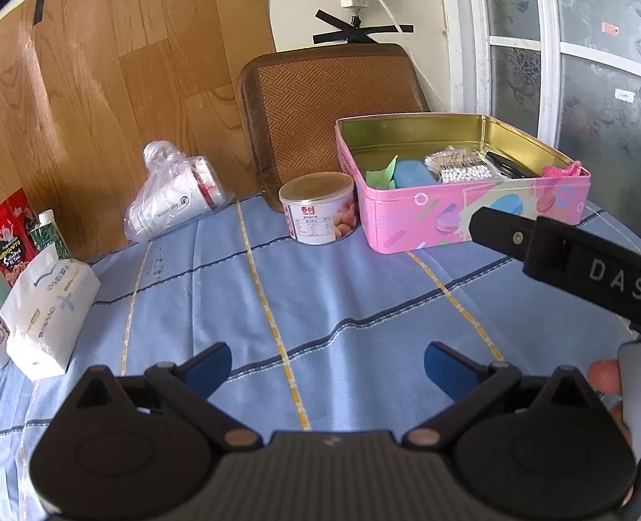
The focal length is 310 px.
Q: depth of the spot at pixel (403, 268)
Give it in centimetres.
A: 28.5 centimetres
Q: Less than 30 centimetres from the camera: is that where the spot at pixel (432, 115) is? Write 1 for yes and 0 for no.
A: 0
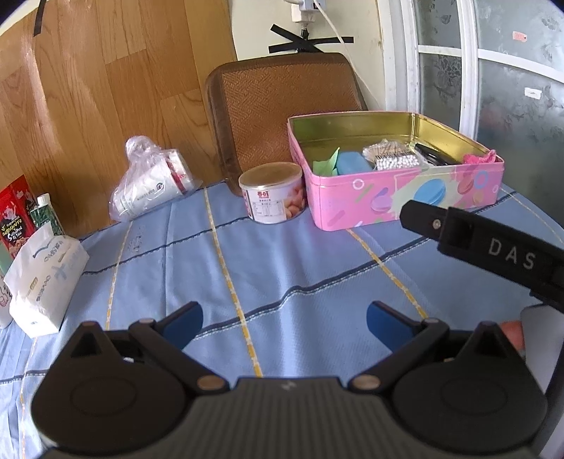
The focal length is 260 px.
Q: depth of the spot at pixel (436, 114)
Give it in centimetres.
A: 55.6 centimetres
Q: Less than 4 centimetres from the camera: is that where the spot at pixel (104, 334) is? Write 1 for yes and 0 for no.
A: 0
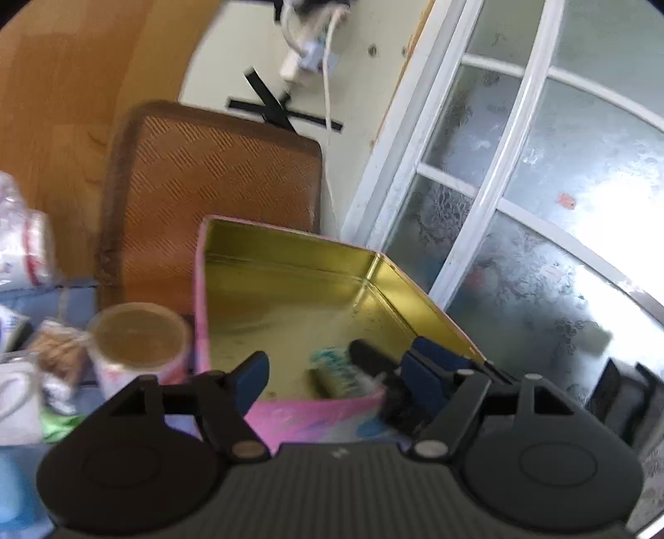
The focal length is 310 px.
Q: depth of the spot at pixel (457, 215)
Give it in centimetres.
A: 54.4 centimetres
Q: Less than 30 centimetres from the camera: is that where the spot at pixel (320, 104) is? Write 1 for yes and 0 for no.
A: 0
